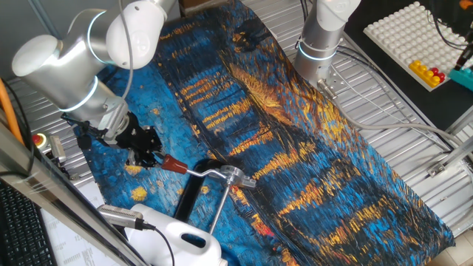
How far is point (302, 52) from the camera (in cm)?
112.0
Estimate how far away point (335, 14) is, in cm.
94.3
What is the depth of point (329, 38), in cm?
102.8
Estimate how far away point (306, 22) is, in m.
1.049
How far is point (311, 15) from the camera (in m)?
1.006
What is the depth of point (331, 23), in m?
0.974
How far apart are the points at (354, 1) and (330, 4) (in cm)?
6.6
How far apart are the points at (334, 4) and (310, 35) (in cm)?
14.6
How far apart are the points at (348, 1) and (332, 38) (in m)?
0.134
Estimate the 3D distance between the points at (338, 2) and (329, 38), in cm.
13.3
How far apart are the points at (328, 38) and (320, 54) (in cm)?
7.0
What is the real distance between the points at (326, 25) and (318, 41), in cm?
6.5
